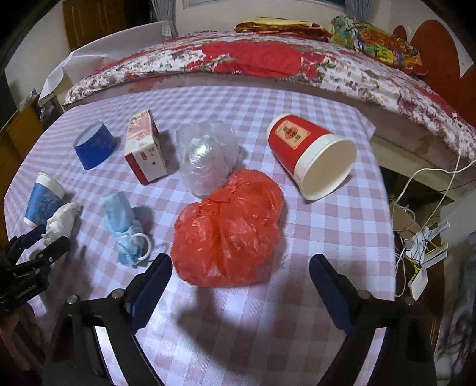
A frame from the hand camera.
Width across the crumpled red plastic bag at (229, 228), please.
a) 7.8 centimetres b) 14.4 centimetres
a)
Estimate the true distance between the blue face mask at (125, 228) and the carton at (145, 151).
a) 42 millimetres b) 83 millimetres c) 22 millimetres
b)
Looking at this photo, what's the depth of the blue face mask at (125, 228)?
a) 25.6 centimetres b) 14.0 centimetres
b)
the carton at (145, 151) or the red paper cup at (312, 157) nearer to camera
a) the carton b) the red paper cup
b)
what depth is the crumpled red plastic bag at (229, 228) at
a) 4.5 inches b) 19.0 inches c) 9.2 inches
a)
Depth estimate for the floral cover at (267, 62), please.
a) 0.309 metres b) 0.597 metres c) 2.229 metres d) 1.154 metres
a)
